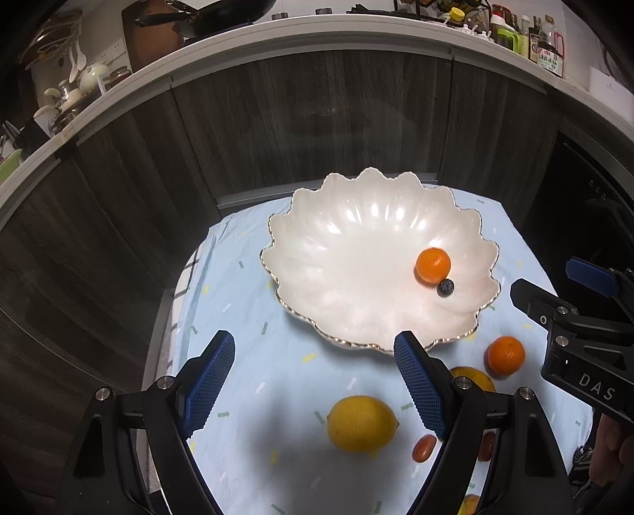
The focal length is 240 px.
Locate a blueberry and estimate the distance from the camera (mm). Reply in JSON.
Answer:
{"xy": [445, 288], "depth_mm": 263}

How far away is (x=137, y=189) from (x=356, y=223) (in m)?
0.577

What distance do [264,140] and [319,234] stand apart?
0.285m

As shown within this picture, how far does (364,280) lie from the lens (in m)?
0.304

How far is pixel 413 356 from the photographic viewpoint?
0.298 feet

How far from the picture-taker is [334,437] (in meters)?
0.167

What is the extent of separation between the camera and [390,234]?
0.349 m

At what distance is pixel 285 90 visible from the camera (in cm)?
38.2

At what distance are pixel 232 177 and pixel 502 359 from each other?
0.610 m

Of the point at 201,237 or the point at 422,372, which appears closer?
the point at 422,372

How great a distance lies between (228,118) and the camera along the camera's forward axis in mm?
416

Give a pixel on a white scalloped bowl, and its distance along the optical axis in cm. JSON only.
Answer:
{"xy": [356, 277], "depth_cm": 30.9}

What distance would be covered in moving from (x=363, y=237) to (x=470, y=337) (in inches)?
8.02

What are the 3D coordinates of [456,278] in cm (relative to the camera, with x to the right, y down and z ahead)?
(18.4, 1.2, 27.5)

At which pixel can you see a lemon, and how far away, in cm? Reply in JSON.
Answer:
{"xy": [361, 424], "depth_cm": 16.2}

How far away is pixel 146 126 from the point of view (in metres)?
0.383

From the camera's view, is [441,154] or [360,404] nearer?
[360,404]

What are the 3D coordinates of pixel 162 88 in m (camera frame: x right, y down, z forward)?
(-0.315, -0.377, 0.325)

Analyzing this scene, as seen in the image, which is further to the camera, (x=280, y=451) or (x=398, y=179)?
(x=398, y=179)

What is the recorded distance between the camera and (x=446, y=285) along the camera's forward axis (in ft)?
0.866
